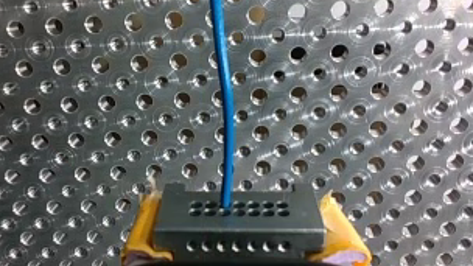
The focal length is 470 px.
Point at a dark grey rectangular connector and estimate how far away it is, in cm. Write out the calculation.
Position in the image: (269, 227)
Edges: (157, 221), (322, 221)
Apparent span = 322 − 157 = 165 px
Actual span ≈ 4.2 cm
Distance = focal length × actual span ÷ apparent span = 470 × 4.2 ÷ 165 = 12.0 cm
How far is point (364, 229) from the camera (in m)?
0.263
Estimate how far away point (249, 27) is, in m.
0.228
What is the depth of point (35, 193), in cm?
26.9
